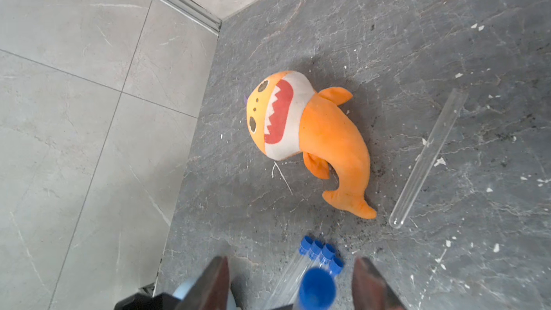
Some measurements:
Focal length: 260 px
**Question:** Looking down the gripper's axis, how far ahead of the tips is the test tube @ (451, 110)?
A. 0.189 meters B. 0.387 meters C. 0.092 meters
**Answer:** A. 0.189 meters

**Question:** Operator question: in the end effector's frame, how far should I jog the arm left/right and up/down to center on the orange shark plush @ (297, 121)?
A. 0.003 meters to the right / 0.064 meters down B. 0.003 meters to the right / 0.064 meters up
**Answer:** A. 0.003 meters to the right / 0.064 meters down

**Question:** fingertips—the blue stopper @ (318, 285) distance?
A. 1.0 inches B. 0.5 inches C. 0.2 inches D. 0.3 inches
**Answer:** A. 1.0 inches

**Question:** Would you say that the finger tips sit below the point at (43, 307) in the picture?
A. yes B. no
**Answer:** B. no

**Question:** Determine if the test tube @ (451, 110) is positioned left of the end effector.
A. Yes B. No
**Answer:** B. No

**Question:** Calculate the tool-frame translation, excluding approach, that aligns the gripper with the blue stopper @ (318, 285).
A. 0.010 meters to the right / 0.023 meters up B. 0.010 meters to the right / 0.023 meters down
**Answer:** B. 0.010 meters to the right / 0.023 meters down

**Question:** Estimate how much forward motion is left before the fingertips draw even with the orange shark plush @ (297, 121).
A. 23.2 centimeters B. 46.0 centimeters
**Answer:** A. 23.2 centimeters

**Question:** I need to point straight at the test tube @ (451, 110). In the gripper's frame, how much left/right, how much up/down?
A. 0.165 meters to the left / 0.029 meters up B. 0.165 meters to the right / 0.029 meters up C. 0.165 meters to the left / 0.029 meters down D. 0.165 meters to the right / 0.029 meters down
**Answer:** D. 0.165 meters to the right / 0.029 meters down

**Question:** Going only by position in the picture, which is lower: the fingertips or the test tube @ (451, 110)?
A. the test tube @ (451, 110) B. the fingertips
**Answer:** B. the fingertips

